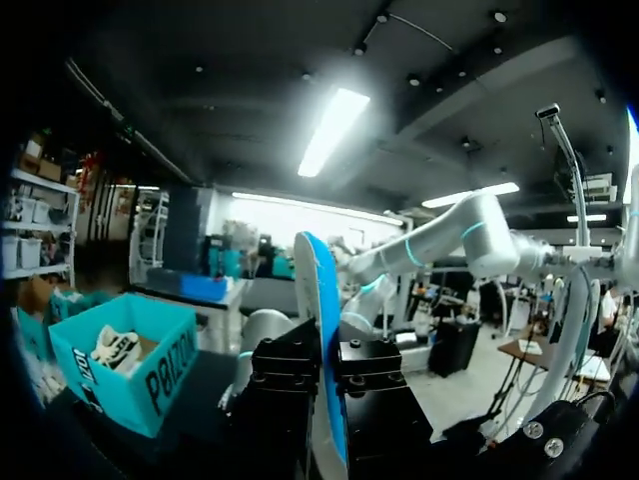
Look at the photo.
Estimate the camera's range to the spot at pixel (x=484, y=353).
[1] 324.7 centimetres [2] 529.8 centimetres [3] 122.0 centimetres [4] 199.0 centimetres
[4] 199.0 centimetres
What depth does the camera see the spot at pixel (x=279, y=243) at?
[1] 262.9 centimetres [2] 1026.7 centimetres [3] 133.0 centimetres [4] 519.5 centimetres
[4] 519.5 centimetres
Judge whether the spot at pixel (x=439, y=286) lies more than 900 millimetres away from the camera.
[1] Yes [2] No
[1] Yes
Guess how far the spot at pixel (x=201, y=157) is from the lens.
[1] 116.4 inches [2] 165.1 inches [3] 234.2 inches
[2] 165.1 inches
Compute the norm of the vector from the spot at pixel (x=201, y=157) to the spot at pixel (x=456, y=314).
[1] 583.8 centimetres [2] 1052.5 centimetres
[1] 583.8 centimetres
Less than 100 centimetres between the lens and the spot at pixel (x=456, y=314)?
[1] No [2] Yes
[1] No
